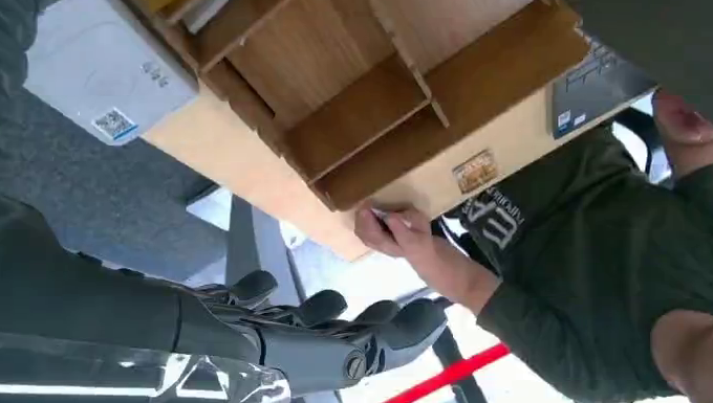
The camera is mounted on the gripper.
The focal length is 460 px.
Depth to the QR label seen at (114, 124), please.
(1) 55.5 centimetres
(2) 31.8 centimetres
2
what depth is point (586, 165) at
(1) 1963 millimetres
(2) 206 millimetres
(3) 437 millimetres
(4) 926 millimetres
4
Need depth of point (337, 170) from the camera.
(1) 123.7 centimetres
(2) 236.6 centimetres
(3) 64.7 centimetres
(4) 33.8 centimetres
4
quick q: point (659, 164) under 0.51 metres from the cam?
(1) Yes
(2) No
2
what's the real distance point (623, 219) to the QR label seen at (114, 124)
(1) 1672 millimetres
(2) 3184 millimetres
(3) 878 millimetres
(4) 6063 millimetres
3
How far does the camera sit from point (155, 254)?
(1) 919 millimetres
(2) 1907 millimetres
2
